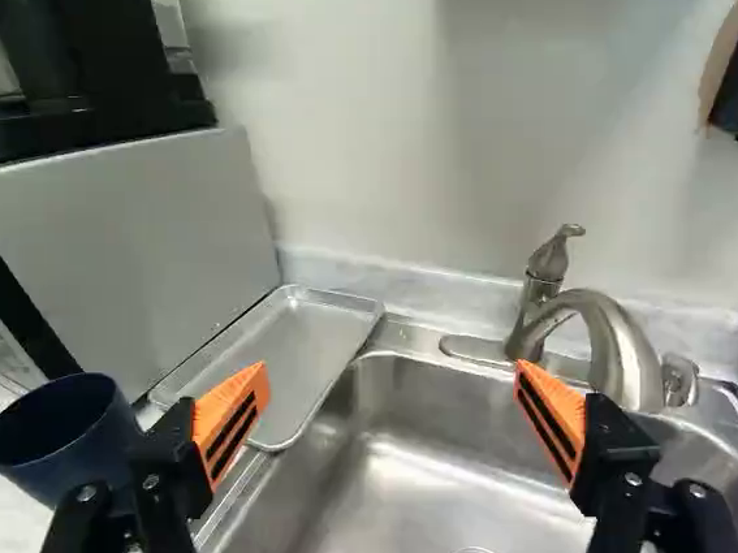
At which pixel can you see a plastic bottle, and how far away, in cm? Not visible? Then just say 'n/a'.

n/a

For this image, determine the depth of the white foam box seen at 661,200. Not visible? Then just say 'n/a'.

n/a

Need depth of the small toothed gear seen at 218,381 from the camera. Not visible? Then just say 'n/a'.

n/a

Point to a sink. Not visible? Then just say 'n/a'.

417,495

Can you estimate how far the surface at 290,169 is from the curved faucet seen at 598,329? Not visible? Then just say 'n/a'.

54.5 cm.

